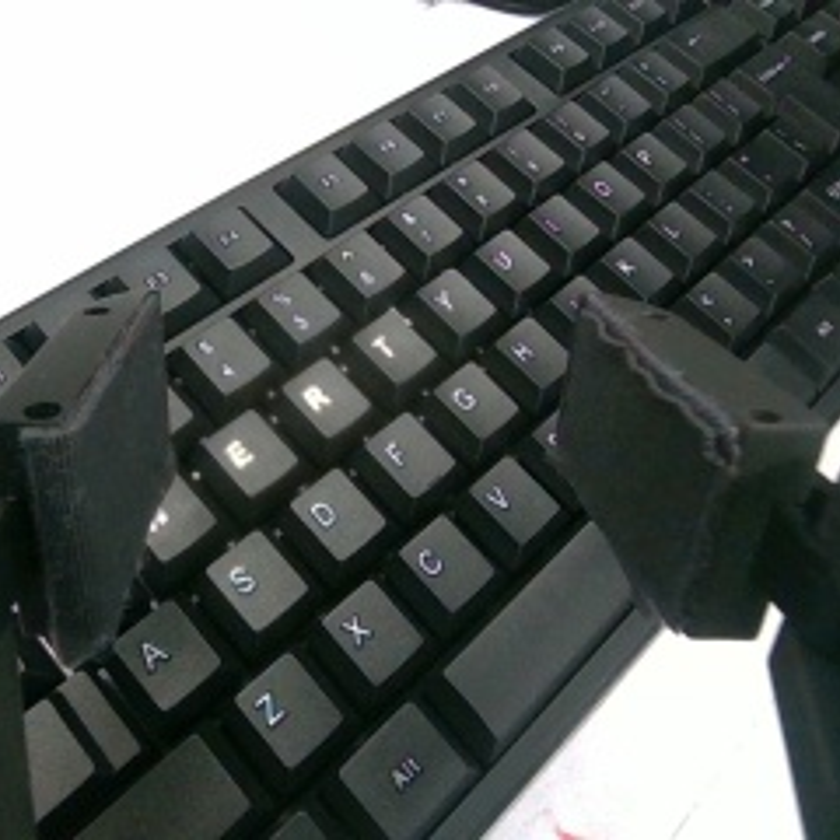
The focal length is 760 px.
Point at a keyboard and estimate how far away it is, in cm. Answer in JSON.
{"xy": [754, 166], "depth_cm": 19.5}
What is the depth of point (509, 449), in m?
0.152
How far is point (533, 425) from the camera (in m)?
0.156
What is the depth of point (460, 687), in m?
0.127
